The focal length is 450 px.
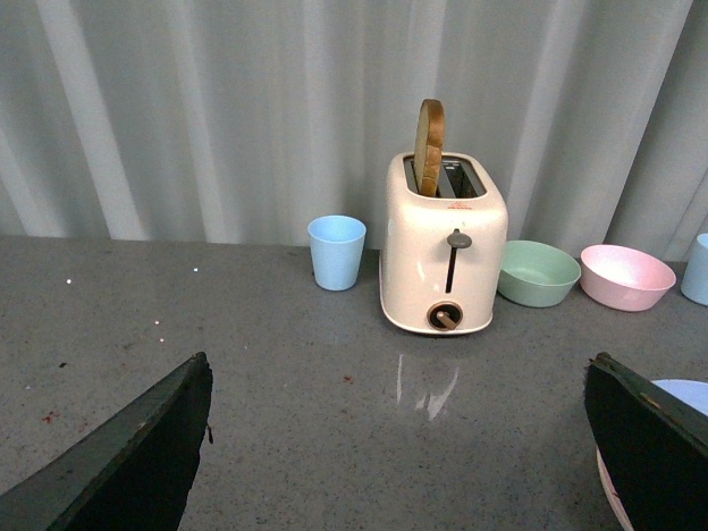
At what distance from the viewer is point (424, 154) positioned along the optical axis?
1.721ft

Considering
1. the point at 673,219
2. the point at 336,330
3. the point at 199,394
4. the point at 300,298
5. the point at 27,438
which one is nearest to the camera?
the point at 199,394

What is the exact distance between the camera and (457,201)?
1.606ft

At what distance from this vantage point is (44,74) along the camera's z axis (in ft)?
2.061

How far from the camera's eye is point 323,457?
1.310ft

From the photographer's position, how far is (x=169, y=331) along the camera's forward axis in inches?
21.40

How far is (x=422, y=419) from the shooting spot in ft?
1.448

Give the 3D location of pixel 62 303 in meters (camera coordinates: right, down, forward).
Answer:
(-0.378, 0.049, 0.584)

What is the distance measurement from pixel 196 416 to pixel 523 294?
1.887 ft

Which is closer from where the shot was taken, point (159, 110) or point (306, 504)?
point (306, 504)

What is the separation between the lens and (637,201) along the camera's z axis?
68.8cm

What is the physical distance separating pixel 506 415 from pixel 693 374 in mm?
245

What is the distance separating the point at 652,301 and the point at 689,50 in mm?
325

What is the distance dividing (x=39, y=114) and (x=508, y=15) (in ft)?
2.193

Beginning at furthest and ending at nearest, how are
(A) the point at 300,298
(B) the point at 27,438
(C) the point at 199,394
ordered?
1. (A) the point at 300,298
2. (B) the point at 27,438
3. (C) the point at 199,394

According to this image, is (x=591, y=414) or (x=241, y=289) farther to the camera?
(x=241, y=289)

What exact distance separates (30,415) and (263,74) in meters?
0.487

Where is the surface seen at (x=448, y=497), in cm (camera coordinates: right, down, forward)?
(7.9, 19.3, 37.0)

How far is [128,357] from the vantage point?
1.643 ft

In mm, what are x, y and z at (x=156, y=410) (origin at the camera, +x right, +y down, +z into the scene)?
(-34, 25, 77)

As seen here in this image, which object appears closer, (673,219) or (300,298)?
(300,298)

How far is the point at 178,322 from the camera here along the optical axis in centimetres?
55.9

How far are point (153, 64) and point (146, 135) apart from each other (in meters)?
0.105
